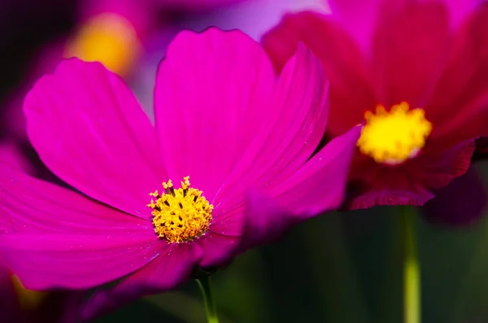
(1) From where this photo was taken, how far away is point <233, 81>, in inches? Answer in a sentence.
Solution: The distance from the camera to point <233, 81> comes out to 8.0 inches.
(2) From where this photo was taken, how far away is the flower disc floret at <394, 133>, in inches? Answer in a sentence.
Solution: The distance from the camera to the flower disc floret at <394, 133> comes out to 8.6 inches.
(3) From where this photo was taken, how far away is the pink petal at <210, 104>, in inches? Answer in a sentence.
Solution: The distance from the camera to the pink petal at <210, 104> comes out to 8.1 inches.
